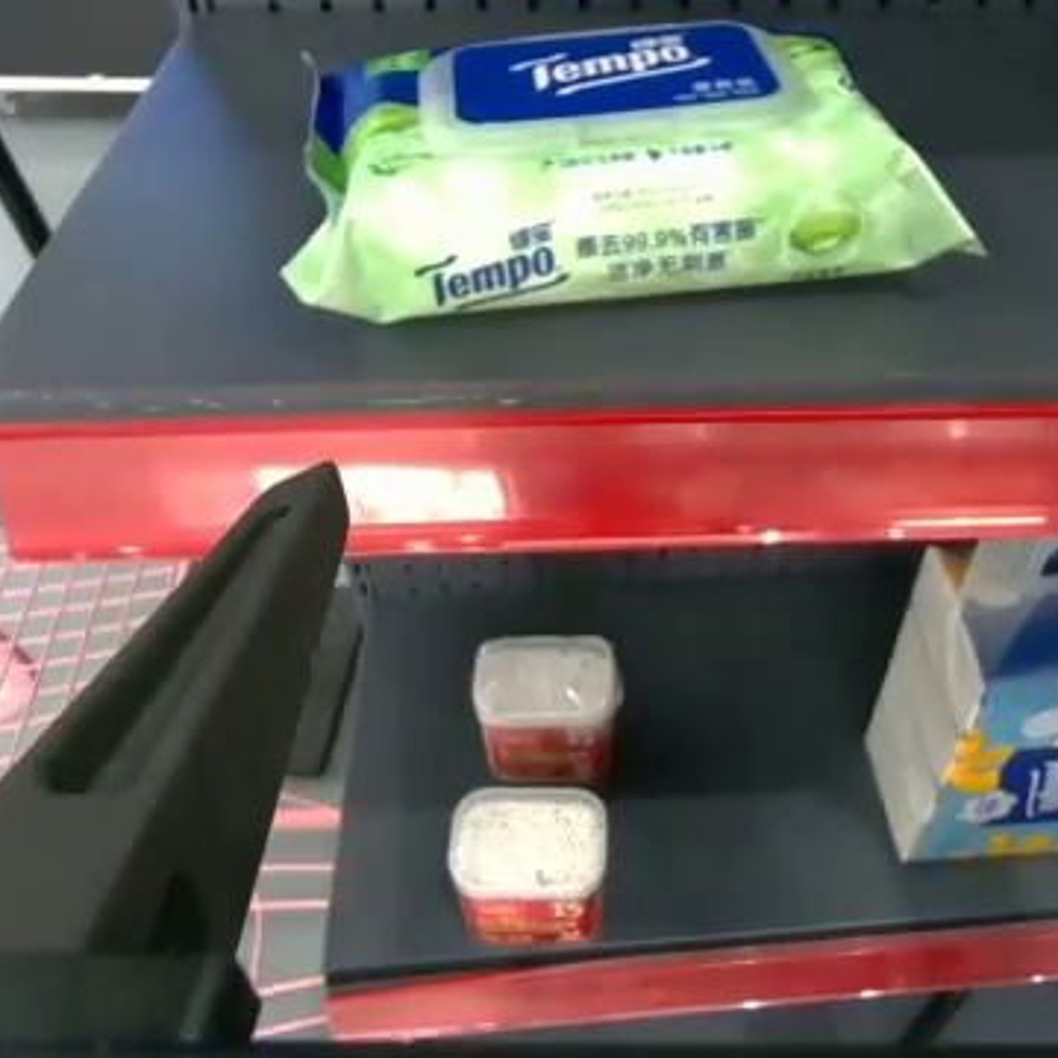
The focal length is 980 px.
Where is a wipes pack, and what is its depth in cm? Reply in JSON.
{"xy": [653, 160], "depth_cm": 27.3}
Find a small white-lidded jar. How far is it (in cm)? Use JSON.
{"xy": [527, 841], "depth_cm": 54.0}
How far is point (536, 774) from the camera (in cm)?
65.2
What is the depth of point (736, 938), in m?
0.592
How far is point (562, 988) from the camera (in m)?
0.582
